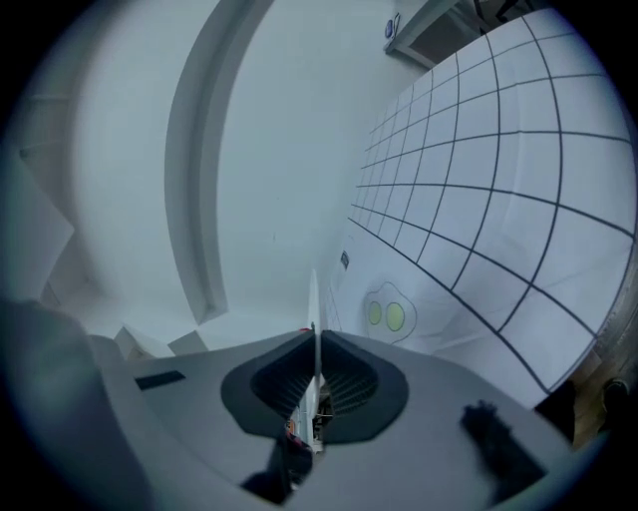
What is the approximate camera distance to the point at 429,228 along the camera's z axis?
6.54 inches

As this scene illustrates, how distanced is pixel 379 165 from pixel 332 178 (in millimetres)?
218

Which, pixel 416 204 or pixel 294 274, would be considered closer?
pixel 416 204

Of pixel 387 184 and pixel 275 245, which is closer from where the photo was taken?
pixel 387 184

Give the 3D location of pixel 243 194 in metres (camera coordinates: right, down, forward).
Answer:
(-0.295, -0.230, 0.524)

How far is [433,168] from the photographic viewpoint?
16.0cm

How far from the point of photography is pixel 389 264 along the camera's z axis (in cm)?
25.2

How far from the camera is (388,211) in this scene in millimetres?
279

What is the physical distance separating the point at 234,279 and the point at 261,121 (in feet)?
2.337

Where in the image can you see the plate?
(314, 294)

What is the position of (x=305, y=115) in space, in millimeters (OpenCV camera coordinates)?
(-49, -471, 405)

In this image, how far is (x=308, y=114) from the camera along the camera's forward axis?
0.404 m

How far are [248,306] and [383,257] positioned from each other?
81.7 cm

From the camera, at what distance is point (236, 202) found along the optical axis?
0.536m

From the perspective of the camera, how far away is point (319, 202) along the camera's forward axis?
22.00 inches

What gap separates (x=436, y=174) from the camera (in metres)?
0.155

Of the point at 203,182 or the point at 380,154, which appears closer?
the point at 380,154

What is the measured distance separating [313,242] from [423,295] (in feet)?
1.679
